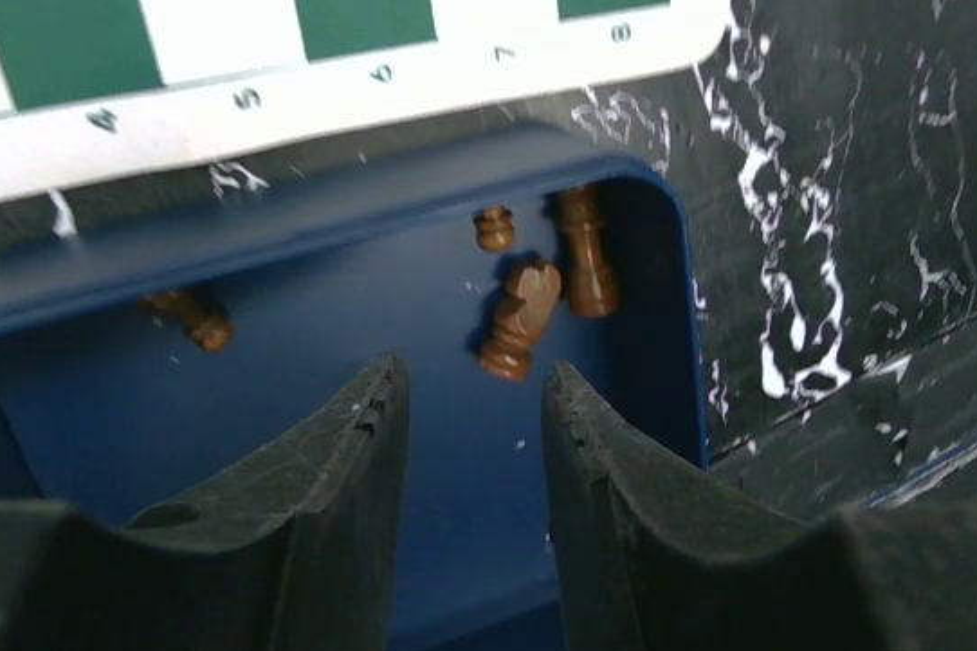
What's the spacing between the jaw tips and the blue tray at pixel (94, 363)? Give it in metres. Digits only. 0.127
